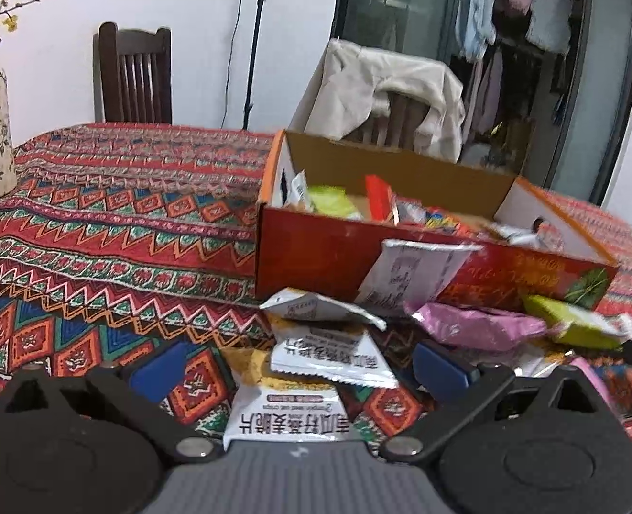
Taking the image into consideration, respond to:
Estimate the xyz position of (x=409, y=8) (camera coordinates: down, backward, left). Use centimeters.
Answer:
(-144.2, -167.2, -56.6)

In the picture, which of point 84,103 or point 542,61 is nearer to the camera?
point 84,103

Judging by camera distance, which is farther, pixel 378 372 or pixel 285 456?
pixel 378 372

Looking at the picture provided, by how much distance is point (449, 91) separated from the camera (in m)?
1.08

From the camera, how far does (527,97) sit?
3.17 metres

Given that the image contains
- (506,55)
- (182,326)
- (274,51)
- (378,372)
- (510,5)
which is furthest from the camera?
(506,55)

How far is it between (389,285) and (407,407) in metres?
0.07

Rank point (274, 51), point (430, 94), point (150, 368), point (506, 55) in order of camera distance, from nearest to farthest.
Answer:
1. point (150, 368)
2. point (430, 94)
3. point (274, 51)
4. point (506, 55)

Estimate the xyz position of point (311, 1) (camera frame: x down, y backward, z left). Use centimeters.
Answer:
(-130.8, -149.8, 0.6)

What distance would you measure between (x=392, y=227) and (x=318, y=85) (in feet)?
3.46

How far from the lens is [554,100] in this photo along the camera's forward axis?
9.456 feet

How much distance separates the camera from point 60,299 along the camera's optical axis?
20.2 centimetres

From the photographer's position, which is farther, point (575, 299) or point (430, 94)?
point (430, 94)

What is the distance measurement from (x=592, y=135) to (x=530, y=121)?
1492mm

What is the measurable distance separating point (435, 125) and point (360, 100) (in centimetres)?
27.2

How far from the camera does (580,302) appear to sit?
0.26 m

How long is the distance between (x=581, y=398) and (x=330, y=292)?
0.18 m

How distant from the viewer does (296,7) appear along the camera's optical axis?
149.6 cm

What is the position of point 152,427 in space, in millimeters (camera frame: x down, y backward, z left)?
(36, -63, 34)

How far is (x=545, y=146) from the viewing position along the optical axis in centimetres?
298.2

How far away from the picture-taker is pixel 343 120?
3.652 feet

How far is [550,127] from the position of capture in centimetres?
294.8

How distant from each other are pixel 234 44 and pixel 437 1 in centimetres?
120.6
